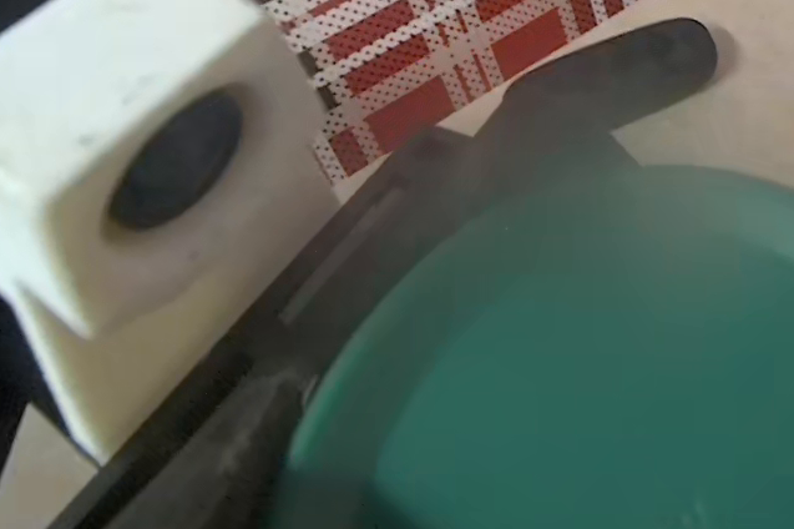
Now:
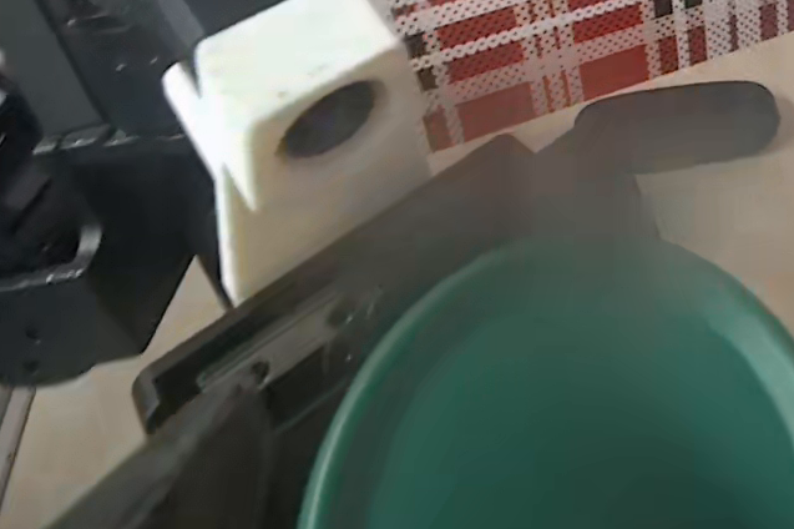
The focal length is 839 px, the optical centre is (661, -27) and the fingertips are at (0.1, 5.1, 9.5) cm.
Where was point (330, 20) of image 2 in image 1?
[141, 9]
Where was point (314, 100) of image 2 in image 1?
[144, 137]
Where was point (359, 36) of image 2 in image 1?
[197, 22]
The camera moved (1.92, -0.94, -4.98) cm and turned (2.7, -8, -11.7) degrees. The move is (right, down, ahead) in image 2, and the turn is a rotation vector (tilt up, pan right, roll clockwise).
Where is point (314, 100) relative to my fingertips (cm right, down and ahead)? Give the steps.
Same point in image 1: (144, 137)
Lens distortion: small, but non-square pixels can throw off triangulation
Depth by eye ≈ 16.2 cm
Right of the camera ≈ -6.7 cm
Down from the camera ≈ 2.3 cm
Offset = (right, down, depth) − fingertips = (-6.7, 2.3, 16.2) − (0.1, 5.1, 9.5) = (-6.8, -2.8, 6.7) cm
Would the fingertips close on that exact spot? no
